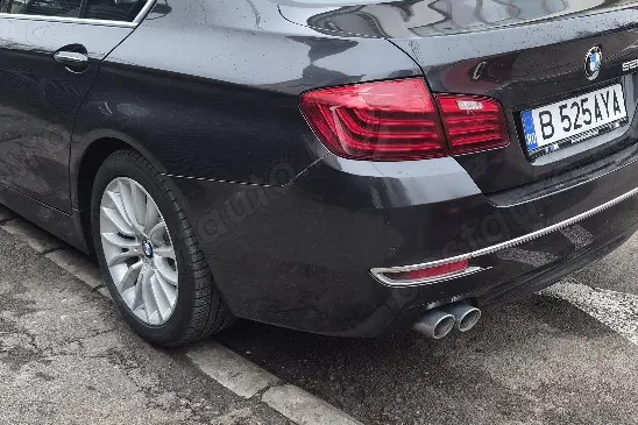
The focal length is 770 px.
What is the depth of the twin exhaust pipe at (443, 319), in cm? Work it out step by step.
Edge pixels: (414, 330), (481, 312)
Actual span ≈ 18.7 cm
Span in pixels = √((481 - 414)² + (330 - 312)²) = 69 px
Depth = focal length × actual span / span in pixels = 770 × 18.7 / 69 = 208.7 cm
